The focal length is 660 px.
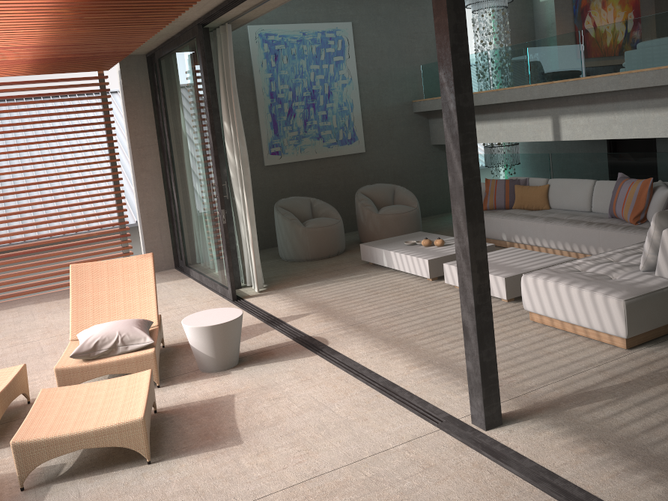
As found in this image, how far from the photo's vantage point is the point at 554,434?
3628 millimetres

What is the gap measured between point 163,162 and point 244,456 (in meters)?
6.02

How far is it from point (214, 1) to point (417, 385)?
3.70m

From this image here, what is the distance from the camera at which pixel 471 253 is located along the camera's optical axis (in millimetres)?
3562

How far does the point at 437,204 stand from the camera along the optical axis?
11257mm

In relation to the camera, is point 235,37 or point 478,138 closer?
point 235,37

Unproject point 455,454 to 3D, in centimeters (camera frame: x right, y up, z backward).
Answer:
(64, -106, -359)

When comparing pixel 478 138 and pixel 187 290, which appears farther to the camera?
pixel 478 138

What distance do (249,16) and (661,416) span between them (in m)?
5.19

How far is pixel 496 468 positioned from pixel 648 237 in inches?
97.1

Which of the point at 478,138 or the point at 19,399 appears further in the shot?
the point at 478,138

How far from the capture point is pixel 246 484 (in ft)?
11.6

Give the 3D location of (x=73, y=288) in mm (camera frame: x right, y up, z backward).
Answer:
(-2194, -316, -5642)

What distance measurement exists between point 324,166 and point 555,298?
18.7ft

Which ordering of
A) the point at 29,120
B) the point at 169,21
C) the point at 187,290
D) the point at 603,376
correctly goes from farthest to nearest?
the point at 29,120
the point at 187,290
the point at 169,21
the point at 603,376

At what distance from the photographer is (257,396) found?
15.2ft

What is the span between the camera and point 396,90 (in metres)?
10.6

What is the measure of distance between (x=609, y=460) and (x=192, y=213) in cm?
585

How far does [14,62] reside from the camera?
6.85m

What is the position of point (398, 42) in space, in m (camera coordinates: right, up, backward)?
(1.04, 3.39, -10.52)

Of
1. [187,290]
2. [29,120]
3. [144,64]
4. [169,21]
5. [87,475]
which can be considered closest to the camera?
[87,475]

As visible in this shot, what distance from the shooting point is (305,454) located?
3773 mm

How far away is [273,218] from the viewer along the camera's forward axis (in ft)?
32.5
